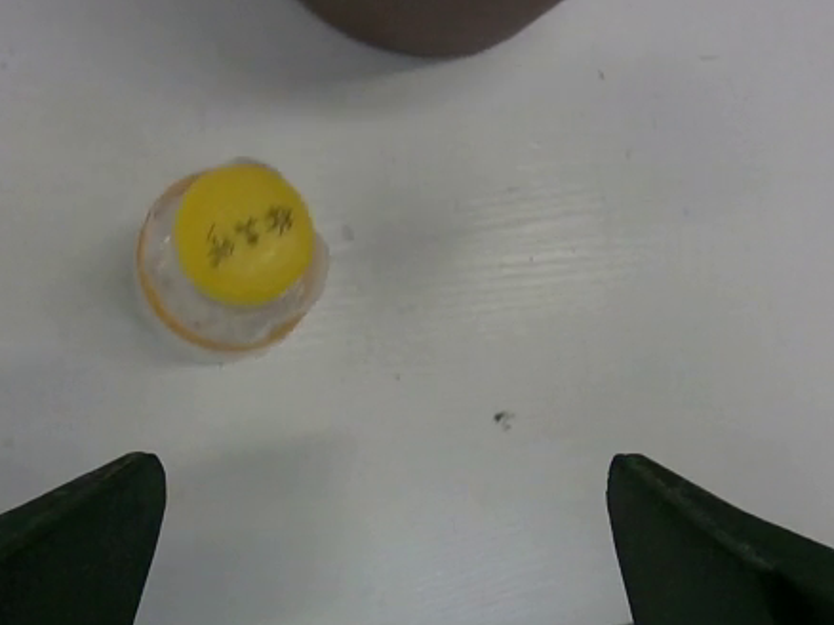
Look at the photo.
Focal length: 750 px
Input: Which lateral direction should the yellow cap near 233,254 be displaced in so that it is horizontally centred in the frame, the camera remaining stationary?
Output: right
Input: Does a forward translation of 1 inch carry the gripper's fingertips past the point level with the yellow cap near 233,254? Write 1 for yes and 0 for no.
Output: 0
